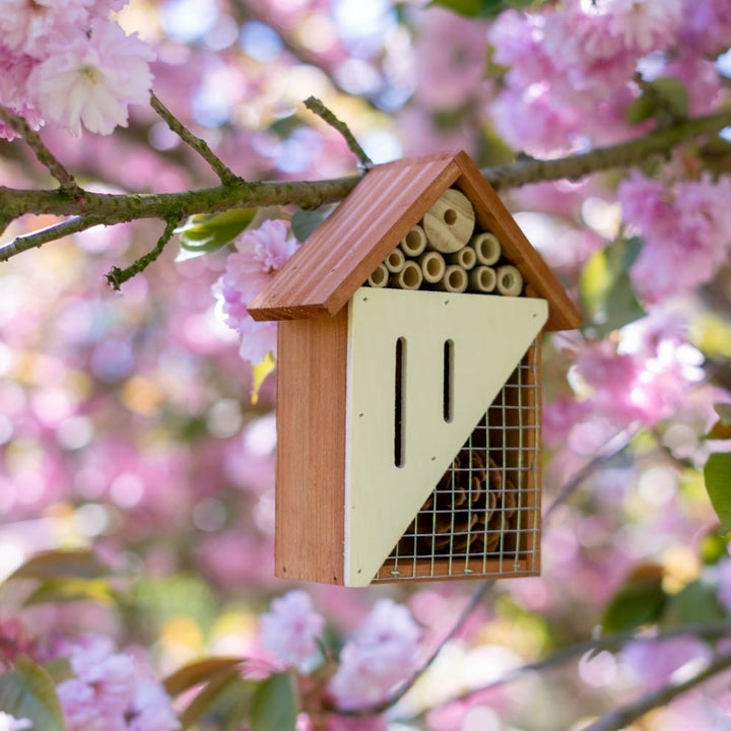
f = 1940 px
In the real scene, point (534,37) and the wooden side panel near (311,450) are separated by 43 cm, point to point.
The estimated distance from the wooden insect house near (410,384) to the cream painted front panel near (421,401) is 1 cm.
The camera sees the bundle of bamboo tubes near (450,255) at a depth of 96 cm.
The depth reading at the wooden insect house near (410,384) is 94 cm.
